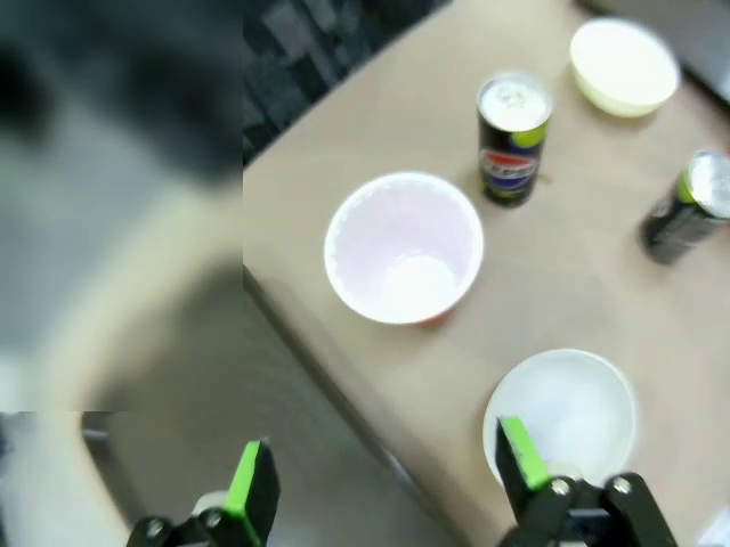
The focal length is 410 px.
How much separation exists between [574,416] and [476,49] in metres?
0.39

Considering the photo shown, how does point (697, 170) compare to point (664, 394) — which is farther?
point (664, 394)

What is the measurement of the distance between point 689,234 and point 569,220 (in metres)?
0.11

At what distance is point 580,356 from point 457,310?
10.4 centimetres

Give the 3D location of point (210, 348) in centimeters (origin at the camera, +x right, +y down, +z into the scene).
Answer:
(-12.8, 5.8, 34.5)

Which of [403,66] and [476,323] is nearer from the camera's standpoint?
[476,323]

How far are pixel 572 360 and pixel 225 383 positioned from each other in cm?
27.7

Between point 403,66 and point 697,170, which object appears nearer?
point 697,170

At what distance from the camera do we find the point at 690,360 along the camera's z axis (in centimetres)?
26.5

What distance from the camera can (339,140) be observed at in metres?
0.39

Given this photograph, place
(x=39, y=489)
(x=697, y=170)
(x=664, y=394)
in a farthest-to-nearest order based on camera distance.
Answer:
(x=39, y=489)
(x=664, y=394)
(x=697, y=170)

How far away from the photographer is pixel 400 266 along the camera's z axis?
0.33m

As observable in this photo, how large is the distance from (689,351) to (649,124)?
228 mm

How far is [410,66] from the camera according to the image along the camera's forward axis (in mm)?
413

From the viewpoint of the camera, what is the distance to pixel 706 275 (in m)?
0.28

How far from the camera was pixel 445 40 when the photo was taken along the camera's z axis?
0.42m

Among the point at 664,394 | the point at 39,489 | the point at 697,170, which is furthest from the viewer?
the point at 39,489

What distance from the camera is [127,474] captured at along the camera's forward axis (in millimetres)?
339

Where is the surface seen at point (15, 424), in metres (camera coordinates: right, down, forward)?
(-0.440, 0.184, 0.379)

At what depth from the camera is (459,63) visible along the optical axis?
40.4 centimetres

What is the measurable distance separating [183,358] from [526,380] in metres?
0.29

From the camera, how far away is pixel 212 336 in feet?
1.14

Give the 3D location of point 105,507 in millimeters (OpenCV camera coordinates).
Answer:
(-265, 238, 333)
